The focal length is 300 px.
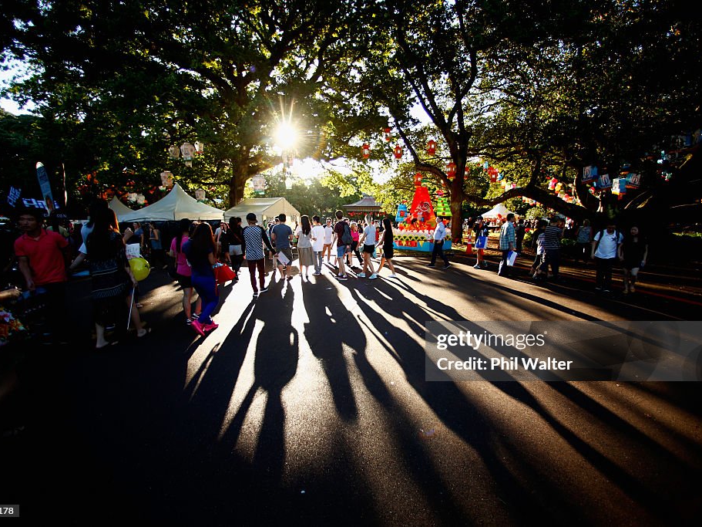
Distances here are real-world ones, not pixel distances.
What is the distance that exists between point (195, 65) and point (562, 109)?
13.9m

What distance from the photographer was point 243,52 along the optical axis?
38.6 feet

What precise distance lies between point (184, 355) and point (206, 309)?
841mm

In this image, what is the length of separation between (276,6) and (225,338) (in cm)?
1486

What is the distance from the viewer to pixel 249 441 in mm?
2617

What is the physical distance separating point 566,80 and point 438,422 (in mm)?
12656

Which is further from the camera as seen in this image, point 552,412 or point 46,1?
point 46,1

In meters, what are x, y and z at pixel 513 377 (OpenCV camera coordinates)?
(1.98, 1.39, 3.69)

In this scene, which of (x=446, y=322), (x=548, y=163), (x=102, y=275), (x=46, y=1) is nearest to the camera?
(x=102, y=275)

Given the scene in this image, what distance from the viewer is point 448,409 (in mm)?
3067

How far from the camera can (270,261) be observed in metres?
14.2

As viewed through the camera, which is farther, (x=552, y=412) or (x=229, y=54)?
(x=229, y=54)

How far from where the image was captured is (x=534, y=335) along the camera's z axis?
4975mm

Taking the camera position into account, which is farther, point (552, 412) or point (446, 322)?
point (446, 322)

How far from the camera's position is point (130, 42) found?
12.1m

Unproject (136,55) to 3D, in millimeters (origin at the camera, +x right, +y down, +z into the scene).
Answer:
(-9020, -8704, 12550)

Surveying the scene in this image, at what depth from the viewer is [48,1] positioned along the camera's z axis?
36.7 ft

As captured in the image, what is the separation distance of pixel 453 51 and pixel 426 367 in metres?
16.8

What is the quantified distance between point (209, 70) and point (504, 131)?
1445 centimetres

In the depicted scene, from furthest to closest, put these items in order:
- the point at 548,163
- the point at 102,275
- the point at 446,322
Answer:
the point at 548,163, the point at 446,322, the point at 102,275

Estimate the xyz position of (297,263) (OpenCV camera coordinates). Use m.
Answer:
(-2.48, 0.01, 13.92)

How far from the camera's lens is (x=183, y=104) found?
12521mm

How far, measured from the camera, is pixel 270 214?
69.2 ft
